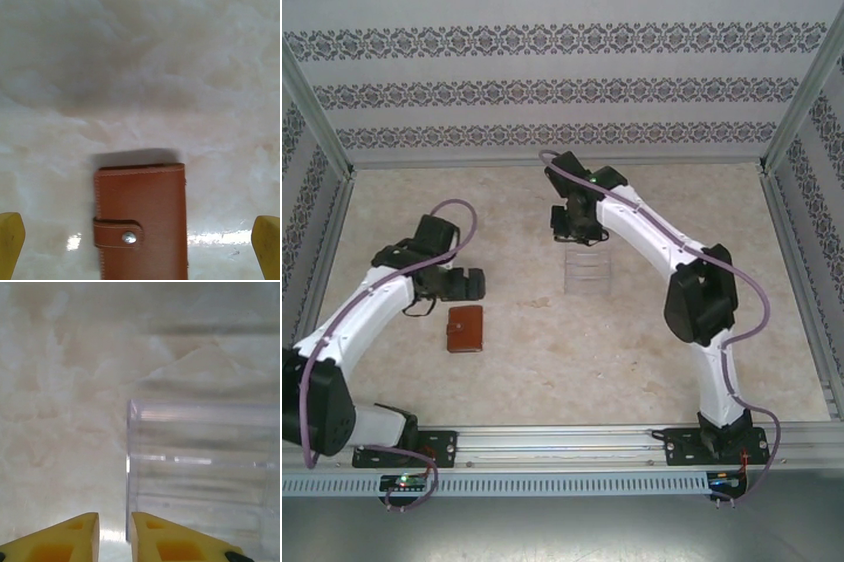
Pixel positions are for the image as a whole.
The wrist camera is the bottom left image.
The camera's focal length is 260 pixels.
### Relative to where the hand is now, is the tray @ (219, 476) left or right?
The answer is right.

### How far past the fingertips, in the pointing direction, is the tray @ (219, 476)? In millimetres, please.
Approximately 98 mm.

